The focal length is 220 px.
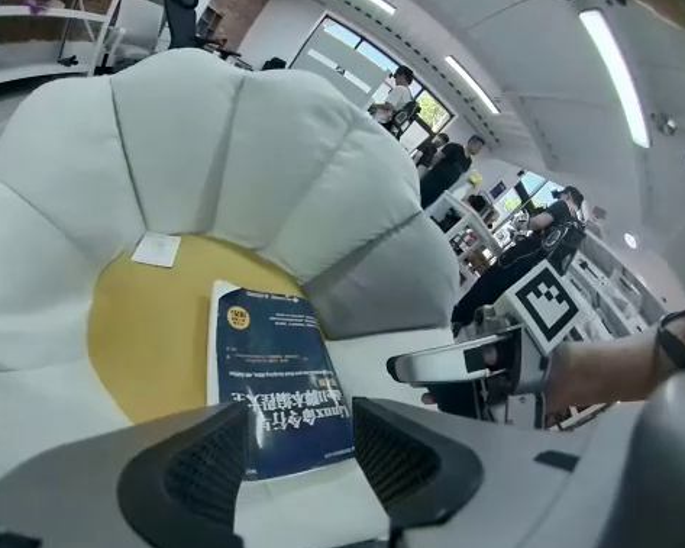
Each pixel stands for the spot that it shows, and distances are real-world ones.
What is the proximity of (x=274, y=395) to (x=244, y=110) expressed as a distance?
452mm

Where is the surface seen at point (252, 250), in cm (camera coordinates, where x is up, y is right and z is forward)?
(5.1, -18.1, 42.1)

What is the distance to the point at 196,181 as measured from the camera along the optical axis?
0.304m

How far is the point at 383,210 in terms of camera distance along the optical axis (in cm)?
42.8

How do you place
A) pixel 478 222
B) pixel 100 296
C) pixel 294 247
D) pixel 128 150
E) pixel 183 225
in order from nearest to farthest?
pixel 100 296 → pixel 128 150 → pixel 183 225 → pixel 294 247 → pixel 478 222

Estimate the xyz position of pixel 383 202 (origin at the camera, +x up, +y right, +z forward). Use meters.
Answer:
(0.139, 0.080, 0.423)

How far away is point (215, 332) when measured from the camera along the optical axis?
8.91 inches

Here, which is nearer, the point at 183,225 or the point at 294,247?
the point at 183,225

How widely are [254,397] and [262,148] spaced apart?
39.2cm

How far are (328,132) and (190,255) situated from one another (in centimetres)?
32.9

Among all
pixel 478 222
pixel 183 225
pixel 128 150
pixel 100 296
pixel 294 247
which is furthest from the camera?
pixel 478 222

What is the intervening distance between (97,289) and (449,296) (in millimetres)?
565

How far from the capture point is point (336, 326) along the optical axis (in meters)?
0.420

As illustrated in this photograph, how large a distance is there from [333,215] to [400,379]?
0.318 m

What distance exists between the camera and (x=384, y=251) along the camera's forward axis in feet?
1.400

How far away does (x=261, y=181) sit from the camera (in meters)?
0.368

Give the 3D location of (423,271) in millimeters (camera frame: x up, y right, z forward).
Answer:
(5, 155, 418)

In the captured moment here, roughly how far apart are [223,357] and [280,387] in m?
0.077

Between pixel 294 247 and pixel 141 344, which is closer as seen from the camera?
pixel 141 344

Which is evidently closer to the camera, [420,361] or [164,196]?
[420,361]

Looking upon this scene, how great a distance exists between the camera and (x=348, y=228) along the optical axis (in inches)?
16.76

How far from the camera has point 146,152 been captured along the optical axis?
0.228m

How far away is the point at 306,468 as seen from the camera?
0.184m
